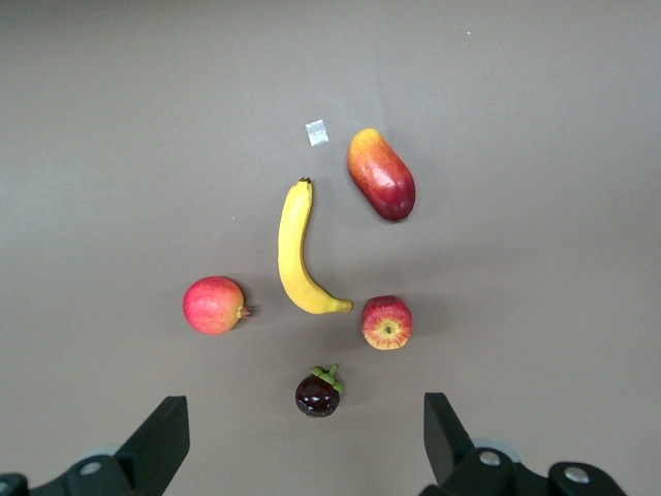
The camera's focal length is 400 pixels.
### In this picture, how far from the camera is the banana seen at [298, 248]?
20.6 inches

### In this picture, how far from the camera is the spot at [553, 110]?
20.1 inches

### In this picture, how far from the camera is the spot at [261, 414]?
23.7 inches

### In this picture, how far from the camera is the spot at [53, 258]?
22.6 inches

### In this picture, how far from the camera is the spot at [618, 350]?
22.0 inches

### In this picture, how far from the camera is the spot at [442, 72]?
20.1 inches

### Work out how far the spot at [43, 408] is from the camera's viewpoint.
24.2 inches

